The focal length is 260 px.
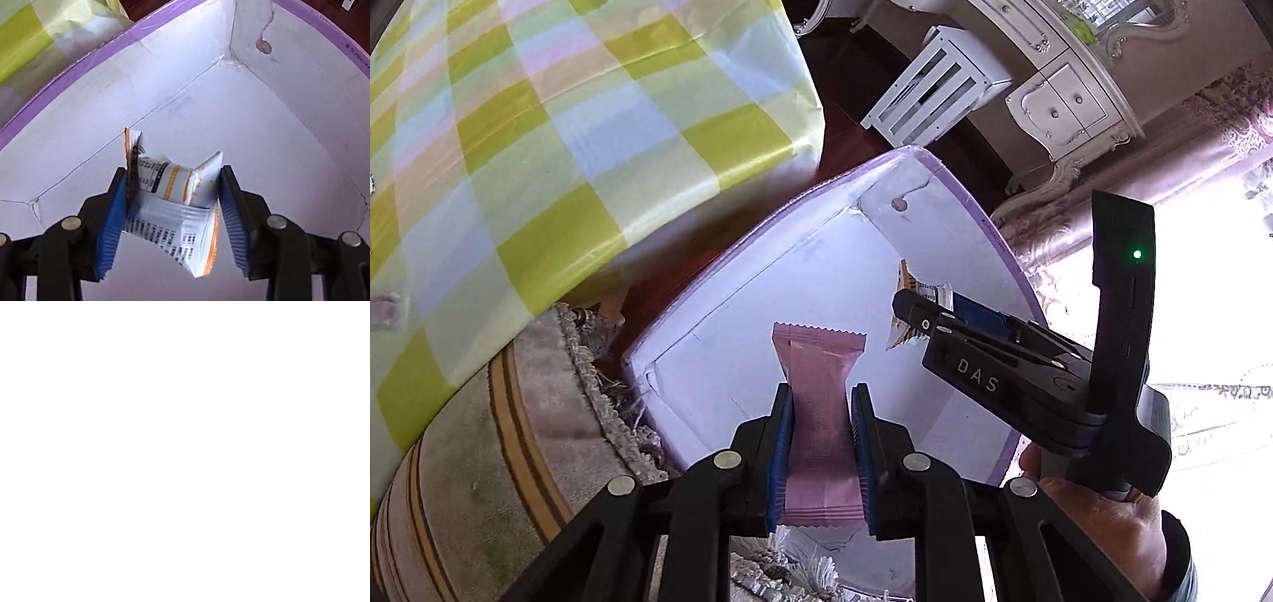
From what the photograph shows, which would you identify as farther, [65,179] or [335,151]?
[65,179]

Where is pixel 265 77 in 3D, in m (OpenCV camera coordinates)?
(0.085, -0.074, 0.252)

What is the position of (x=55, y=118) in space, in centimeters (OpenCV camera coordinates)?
(-9.8, -2.2, 17.8)

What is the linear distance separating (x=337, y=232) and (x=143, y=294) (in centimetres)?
19.5

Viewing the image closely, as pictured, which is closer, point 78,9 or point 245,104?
point 78,9

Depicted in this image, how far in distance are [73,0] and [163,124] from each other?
15.0 cm

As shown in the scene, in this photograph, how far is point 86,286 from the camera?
0.746 feet

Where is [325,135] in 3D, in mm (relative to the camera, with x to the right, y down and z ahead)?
(137, -10, 227)

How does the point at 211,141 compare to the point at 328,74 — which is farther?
the point at 211,141

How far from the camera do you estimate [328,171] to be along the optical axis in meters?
0.232

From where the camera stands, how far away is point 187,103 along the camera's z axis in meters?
0.263

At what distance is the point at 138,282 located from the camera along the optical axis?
0.736 feet

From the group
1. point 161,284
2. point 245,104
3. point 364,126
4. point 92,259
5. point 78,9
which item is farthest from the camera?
point 245,104

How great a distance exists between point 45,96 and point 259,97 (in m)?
0.202

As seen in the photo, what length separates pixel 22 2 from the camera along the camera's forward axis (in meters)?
0.148

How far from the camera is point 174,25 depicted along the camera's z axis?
0.174 m

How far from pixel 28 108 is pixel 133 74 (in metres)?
0.087

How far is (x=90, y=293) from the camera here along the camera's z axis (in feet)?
0.739

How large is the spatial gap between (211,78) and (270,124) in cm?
7.9

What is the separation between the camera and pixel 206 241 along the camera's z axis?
0.366ft

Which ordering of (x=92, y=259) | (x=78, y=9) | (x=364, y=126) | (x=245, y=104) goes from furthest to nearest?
1. (x=245, y=104)
2. (x=364, y=126)
3. (x=78, y=9)
4. (x=92, y=259)

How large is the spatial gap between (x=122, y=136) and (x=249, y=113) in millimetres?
134

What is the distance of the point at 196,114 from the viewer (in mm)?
260
